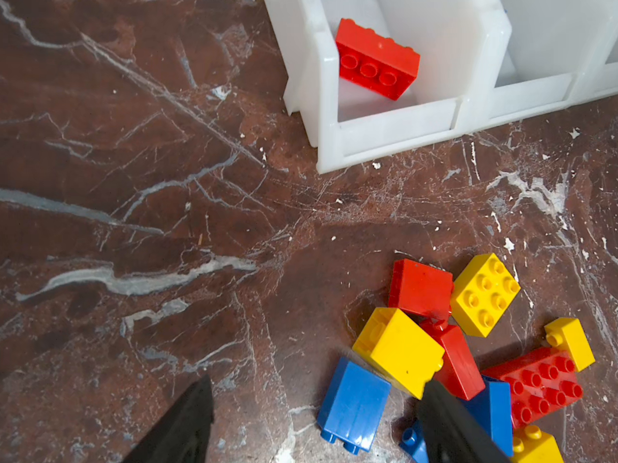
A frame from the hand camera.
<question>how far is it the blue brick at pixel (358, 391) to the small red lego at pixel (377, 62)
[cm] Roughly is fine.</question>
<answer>20 centimeters.</answer>
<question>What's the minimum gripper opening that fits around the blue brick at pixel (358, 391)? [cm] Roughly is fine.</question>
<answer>4 centimeters.</answer>
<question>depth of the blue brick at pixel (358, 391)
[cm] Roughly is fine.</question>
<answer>20 centimeters.</answer>
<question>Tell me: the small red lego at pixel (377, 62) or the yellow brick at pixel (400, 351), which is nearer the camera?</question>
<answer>The yellow brick.</answer>
